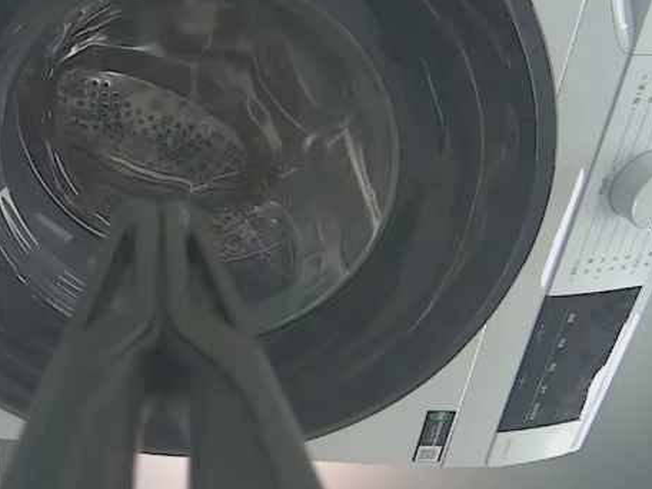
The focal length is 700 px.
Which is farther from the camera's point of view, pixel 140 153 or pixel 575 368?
pixel 575 368

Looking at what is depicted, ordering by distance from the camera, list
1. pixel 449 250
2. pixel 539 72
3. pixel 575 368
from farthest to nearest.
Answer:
pixel 575 368 → pixel 449 250 → pixel 539 72

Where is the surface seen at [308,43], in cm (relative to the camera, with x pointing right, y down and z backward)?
(-1.1, -13.4, -47.2)

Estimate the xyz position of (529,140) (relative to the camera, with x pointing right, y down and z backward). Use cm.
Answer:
(12.5, -6.7, -47.6)

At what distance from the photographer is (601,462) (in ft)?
6.857

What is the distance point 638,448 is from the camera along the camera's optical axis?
2.077m

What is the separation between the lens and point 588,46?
480 millimetres

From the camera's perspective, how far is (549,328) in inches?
24.69

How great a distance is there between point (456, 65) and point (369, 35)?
57 millimetres

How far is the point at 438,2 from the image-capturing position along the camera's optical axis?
42.6 cm

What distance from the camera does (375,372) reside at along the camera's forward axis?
580 millimetres

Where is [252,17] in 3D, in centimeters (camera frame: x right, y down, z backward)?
(-4.8, -15.1, -46.4)

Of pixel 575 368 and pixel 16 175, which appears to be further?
pixel 575 368

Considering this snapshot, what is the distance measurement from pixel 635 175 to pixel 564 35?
12.2cm

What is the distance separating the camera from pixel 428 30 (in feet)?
1.445

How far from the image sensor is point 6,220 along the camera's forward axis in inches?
20.05

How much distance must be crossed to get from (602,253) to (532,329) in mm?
83

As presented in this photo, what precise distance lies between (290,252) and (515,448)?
0.299 meters

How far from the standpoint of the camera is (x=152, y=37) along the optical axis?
0.478m

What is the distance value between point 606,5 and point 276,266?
11.47 inches

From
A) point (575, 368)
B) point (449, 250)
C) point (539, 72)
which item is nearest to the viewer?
point (539, 72)

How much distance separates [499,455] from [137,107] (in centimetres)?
45.8

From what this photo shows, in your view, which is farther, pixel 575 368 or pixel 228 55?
pixel 575 368
